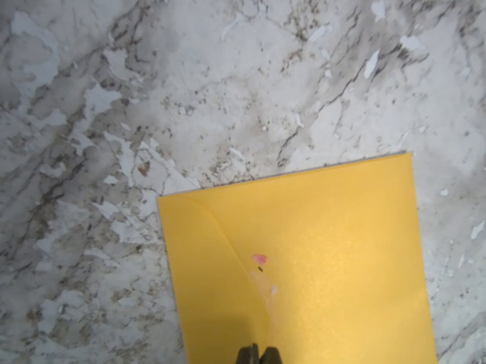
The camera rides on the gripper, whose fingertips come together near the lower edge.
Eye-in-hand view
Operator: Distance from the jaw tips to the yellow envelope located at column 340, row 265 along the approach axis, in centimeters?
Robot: 2.8 cm.
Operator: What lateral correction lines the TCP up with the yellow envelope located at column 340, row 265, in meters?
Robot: Right: 0.038 m.
